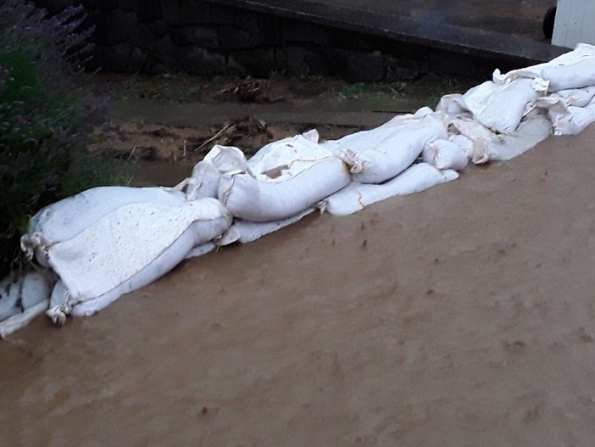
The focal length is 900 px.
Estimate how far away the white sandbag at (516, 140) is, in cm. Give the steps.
Endpoints: (489, 158), (549, 120)
Real size: about 35.2 cm
Size in the image = sqrt((549 - 489)^2 + (158 - 120)^2) = 71 px
Depth = focal length * real size / size in the image = 900 * 35.2 / 71 = 446.2 cm
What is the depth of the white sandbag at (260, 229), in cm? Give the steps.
Endpoints: (217, 243), (315, 207)
Real size: about 39.0 cm
Size in the image = sqrt((315 - 217)^2 + (243 - 207)^2) = 104 px
Depth = focal length * real size / size in the image = 900 * 39.0 / 104 = 337.5 cm
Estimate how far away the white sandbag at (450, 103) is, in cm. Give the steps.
Endpoints: (434, 109), (467, 109)
Real size: about 16.9 cm
Size in the image = 467 - 434 = 33 px
Depth = focal length * real size / size in the image = 900 * 16.9 / 33 = 460.9 cm
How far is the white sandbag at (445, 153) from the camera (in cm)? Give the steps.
Endpoints: (420, 155), (469, 155)
Real size: about 22.0 cm
Size in the image = 469 - 420 = 49 px
Depth = focal length * real size / size in the image = 900 * 22.0 / 49 = 404.1 cm
